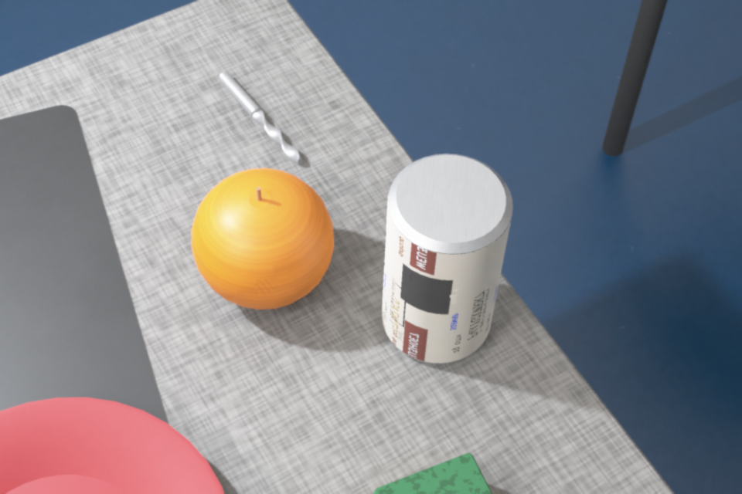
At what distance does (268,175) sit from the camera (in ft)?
2.34

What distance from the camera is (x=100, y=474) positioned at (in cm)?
67.6

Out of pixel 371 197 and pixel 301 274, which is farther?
pixel 371 197

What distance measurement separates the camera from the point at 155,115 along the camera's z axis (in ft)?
2.73

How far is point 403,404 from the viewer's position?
0.71 metres

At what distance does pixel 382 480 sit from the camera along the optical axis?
0.68 metres

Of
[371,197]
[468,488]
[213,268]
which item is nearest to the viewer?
[468,488]

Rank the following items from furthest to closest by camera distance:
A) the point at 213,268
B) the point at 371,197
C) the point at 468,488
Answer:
the point at 371,197, the point at 213,268, the point at 468,488

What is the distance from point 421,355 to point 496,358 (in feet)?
0.15

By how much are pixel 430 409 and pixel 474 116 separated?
97.7cm

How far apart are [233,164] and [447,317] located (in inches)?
8.23

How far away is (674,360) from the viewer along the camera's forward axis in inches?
56.39

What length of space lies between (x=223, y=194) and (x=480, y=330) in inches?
6.60

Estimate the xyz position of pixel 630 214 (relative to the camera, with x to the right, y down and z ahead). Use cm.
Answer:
(32.8, -4.1, 155.3)

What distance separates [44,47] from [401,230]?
119.2 cm

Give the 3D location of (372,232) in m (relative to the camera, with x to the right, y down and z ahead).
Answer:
(0.001, -0.009, 0.781)

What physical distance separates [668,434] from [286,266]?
31.83 inches

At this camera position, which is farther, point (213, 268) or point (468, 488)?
point (213, 268)

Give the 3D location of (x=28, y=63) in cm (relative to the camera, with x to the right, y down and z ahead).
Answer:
(-46.9, -25.2, 168.1)

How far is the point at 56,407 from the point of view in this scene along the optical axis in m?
0.69

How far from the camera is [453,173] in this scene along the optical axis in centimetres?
65.4

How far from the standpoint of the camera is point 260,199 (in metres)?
0.69

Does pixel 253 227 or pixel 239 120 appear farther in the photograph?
pixel 239 120
